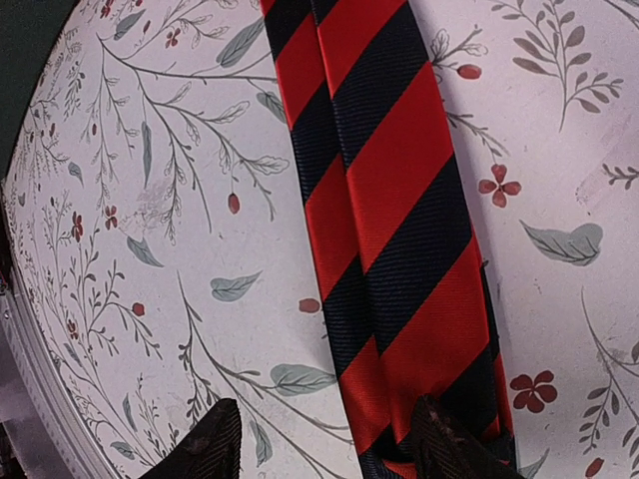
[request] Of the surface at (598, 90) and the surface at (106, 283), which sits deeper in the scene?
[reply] surface at (106, 283)
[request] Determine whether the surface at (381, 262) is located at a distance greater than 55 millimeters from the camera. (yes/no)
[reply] yes
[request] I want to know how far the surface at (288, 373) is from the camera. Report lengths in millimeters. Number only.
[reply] 124
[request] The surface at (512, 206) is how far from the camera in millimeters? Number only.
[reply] 92
